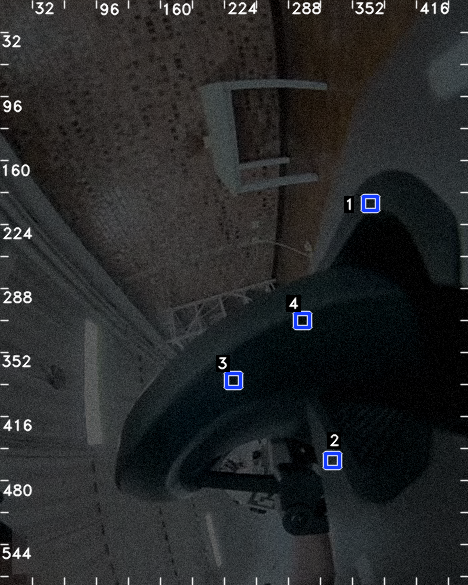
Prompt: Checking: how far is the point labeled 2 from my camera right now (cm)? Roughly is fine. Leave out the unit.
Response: 5

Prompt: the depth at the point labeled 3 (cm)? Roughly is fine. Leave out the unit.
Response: 6

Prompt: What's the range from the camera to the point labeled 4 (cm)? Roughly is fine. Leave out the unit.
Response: 6

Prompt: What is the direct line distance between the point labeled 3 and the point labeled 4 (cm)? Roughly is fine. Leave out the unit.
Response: 3

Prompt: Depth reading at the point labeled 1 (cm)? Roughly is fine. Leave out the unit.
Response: 5

